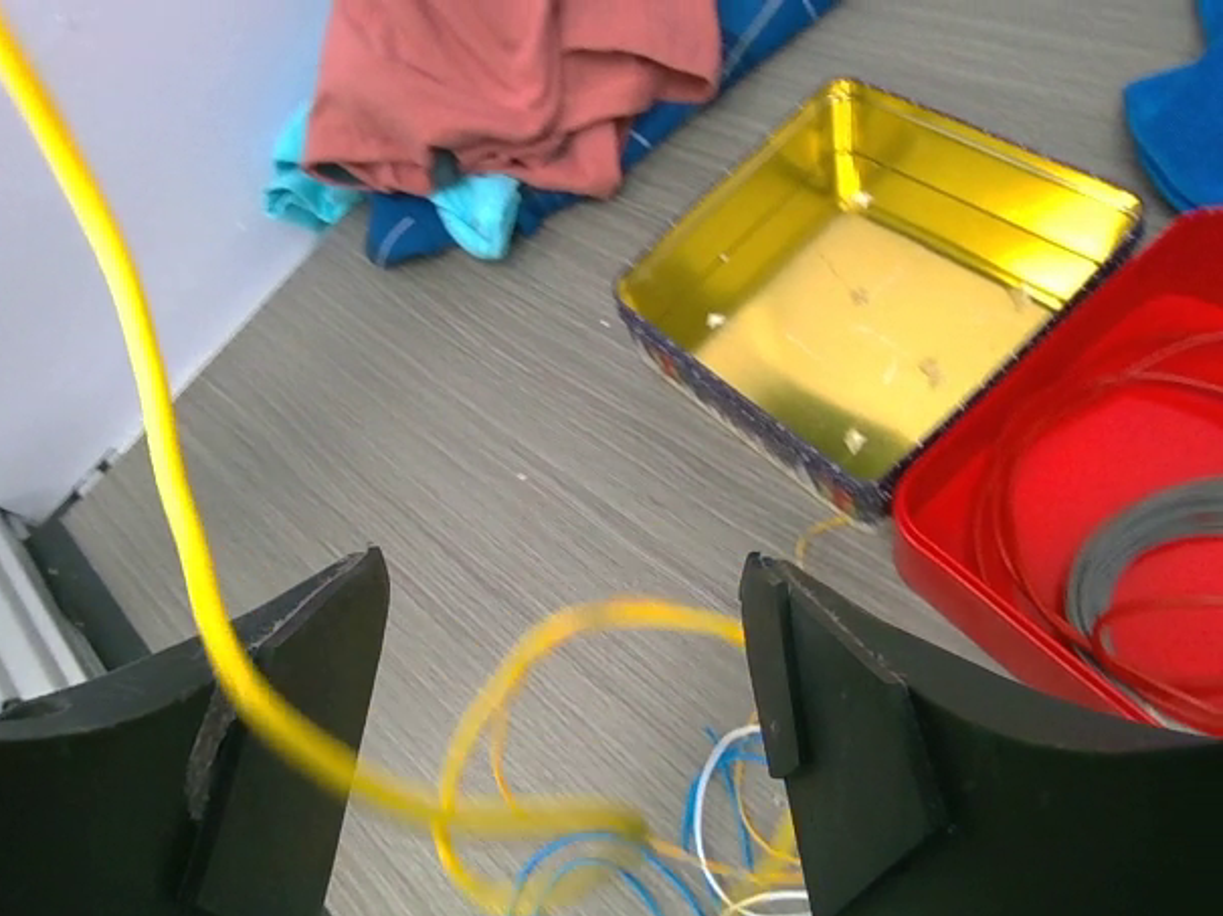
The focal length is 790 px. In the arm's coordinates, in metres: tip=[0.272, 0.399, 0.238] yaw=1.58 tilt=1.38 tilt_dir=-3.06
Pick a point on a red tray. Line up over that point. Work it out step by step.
Red tray: at (1145, 439)
Where the gripper would land: (744, 762)
Offset right in the picture ≈ 0.179 m
Offset up in the picture ≈ 0.119 m
Picture right, in the arm's axes = (cos(yaw), sin(yaw)) = (cos(1.58), sin(1.58)) = (-0.009, 1.000)
Picture up, in the arm's axes = (-sin(yaw), cos(yaw)) = (-1.000, -0.009)
Move = offset right · picture right + offset up · picture up = 0.179 · (-0.009, 1.000) + 0.119 · (-1.000, -0.009) = (-0.121, 0.178) m
Goal = tip + move = (0.272, 0.399) + (-0.121, 0.178) = (0.151, 0.577) m
Distance to move = √((-0.121)² + 0.178²) = 0.215 m
Lined up to begin with (within 0.02 m)? 0.215 ≥ 0.02, so no
